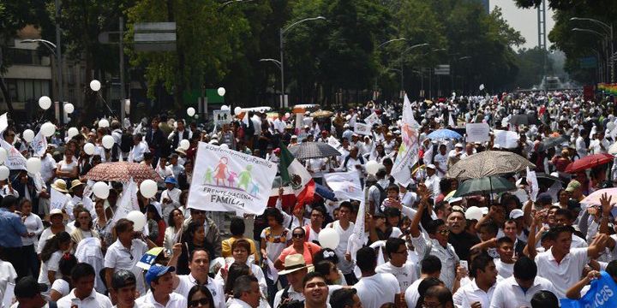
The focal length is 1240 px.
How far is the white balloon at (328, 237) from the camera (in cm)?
1029.7
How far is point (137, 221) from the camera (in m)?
10.90
